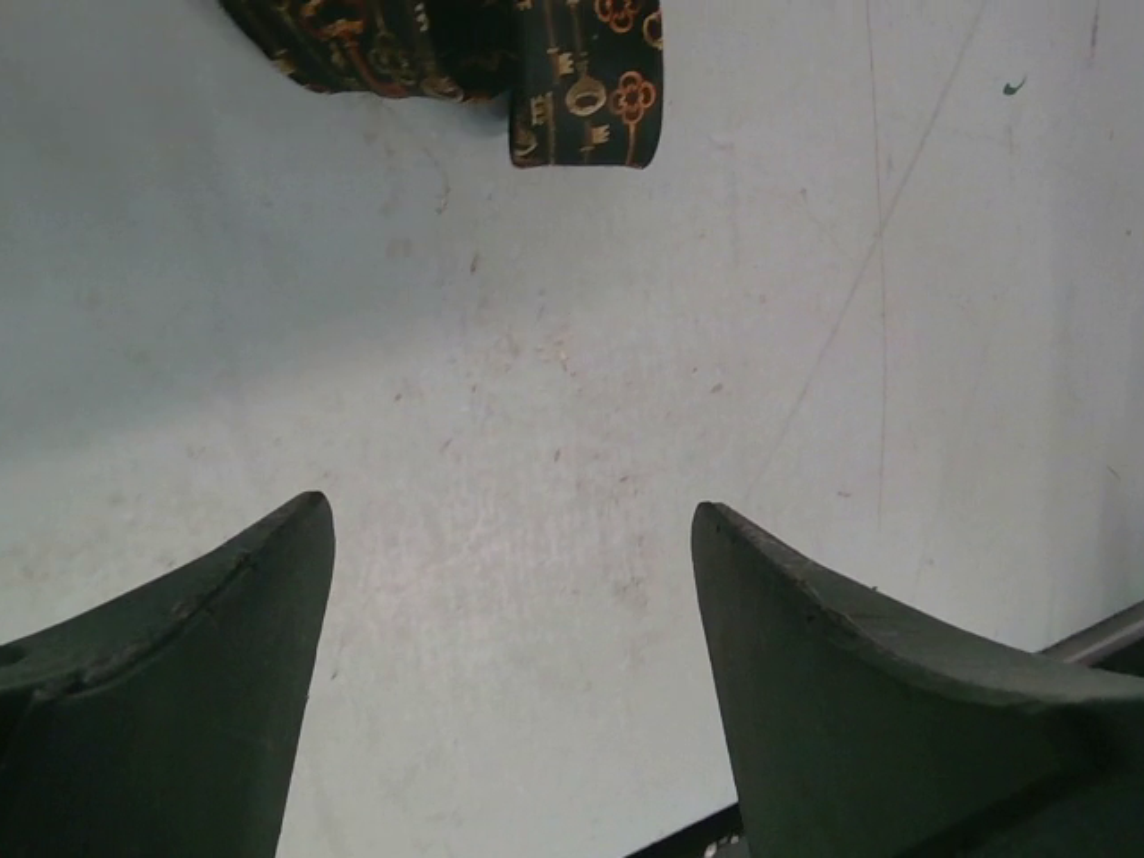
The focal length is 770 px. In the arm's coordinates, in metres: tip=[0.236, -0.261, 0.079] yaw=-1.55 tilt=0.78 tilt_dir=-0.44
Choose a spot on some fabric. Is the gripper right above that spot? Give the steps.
Fabric: pixel (562, 52)
Where the gripper would land: (403, 447)
Offset right in the picture ~ 0.024 m
Offset up in the picture ~ 0.093 m
Picture right, in the arm's axes = (cos(yaw), sin(yaw)) = (cos(-1.55), sin(-1.55)) = (0.021, -1.000)
Picture up, in the arm's axes = (-sin(yaw), cos(yaw)) = (1.000, 0.021)
Move = offset right * picture right + offset up * picture up = 0.024 * (0.021, -1.000) + 0.093 * (1.000, 0.021) = (0.094, -0.022) m
New position = tip + move = (0.236, -0.261) + (0.094, -0.022) = (0.330, -0.283) m
Distance to move = sqrt(0.094**2 + (-0.022)**2) = 0.097 m
Lined up (within 0.02 m)? 0.097 >= 0.02, so no
